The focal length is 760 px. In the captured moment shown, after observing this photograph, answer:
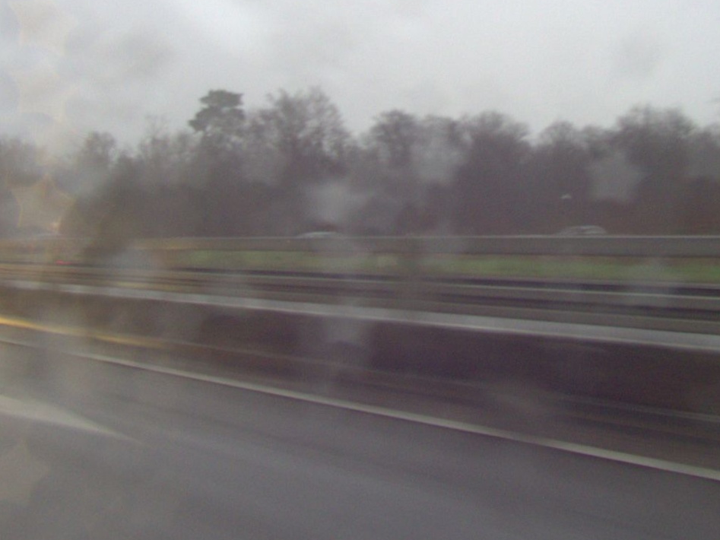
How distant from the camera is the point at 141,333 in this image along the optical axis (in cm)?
1086

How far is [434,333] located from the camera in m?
9.24

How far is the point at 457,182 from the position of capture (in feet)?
233

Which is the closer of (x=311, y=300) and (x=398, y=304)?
(x=398, y=304)

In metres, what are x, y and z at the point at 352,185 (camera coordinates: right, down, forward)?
(-0.72, -8.04, 73.29)

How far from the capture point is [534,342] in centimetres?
787

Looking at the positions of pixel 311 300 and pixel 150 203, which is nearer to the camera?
pixel 311 300

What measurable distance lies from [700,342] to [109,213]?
79.3 meters

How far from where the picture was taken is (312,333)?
29.3ft

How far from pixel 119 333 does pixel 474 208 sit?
60438mm

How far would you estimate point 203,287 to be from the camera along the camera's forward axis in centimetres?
1113

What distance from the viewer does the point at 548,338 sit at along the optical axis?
7.83 m

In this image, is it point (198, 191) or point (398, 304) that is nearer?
point (398, 304)

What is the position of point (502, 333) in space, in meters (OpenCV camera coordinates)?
(1.73, 0.74, 9.13)

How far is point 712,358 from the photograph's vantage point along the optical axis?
7135mm

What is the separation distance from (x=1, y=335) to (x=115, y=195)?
7159cm

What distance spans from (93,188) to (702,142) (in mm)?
79555

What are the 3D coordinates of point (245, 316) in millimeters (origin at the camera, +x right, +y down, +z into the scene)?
(-1759, 687, 11809)

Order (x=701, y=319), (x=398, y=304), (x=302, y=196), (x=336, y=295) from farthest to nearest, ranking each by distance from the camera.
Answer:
(x=302, y=196) → (x=336, y=295) → (x=398, y=304) → (x=701, y=319)

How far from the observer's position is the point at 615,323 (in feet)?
22.7

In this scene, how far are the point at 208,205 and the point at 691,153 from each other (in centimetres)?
7274

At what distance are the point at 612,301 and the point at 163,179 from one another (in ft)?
241

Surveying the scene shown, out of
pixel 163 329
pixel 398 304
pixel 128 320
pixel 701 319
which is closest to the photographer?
pixel 701 319
